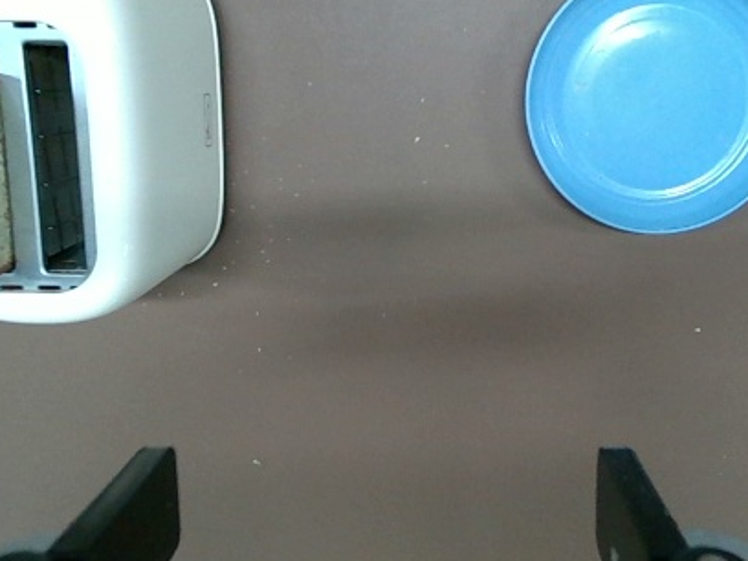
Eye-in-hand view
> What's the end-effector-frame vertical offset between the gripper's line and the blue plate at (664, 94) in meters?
Moving 0.103 m up aligns it.
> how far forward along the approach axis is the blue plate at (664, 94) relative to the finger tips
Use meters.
0.374 m or so.
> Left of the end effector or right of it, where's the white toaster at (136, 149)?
The answer is left.
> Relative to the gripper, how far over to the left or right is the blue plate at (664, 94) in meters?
Best guess: 0.180 m right.
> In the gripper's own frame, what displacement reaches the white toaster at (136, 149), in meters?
Move 0.157 m left, 0.066 m up and 0.239 m forward.
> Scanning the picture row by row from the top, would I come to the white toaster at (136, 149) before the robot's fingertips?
Yes.
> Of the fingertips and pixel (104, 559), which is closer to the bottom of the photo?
Pixel (104, 559) is nearer the bottom of the photo than the fingertips.
